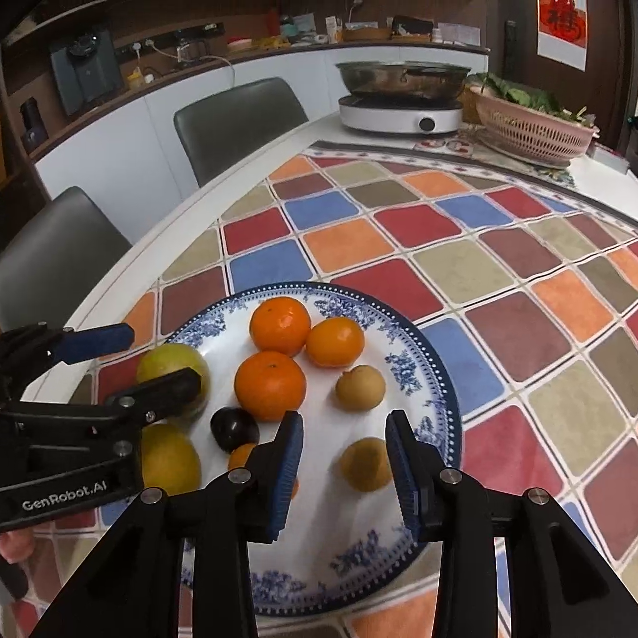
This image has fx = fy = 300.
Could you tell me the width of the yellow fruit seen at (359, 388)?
1.1 in

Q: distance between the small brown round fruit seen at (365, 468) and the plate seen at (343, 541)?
1.6 in

